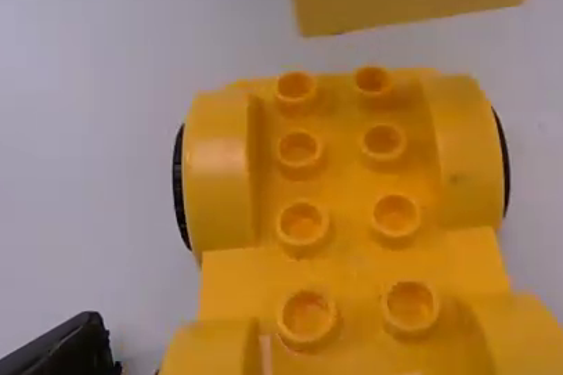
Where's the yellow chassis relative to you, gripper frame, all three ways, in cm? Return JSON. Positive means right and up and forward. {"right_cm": -0.1, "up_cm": 1.4, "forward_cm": 0.5}
